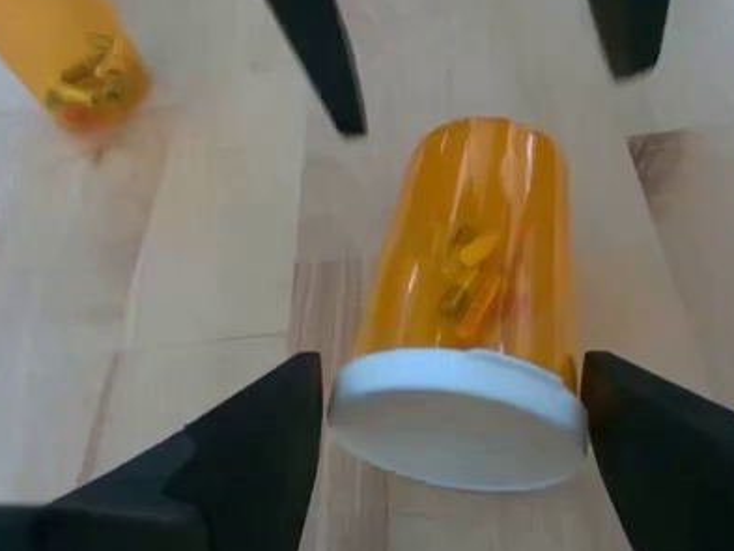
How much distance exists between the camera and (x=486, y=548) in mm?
114

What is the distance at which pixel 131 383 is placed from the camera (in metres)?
0.15

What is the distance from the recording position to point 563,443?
9.6cm

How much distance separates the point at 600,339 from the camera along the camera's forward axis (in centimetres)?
13.3

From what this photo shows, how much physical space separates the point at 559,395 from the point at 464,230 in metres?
0.03

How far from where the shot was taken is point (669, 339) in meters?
0.13

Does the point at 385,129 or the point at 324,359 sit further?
the point at 385,129

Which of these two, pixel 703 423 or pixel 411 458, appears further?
pixel 411 458

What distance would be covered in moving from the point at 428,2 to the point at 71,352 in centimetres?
16.6

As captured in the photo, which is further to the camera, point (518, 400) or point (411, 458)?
point (411, 458)

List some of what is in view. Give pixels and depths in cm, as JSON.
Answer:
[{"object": "cap", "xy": [456, 423], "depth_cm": 9.6}]

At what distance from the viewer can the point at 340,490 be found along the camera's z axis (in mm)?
126

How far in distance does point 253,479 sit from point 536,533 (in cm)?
6.7

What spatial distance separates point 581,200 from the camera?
0.509ft

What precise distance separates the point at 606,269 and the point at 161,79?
0.563ft

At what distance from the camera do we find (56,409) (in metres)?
0.15

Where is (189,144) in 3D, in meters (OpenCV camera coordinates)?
(-0.058, -0.043, 0.200)

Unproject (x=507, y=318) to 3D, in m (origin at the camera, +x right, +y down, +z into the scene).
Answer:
(0.023, 0.007, 0.097)
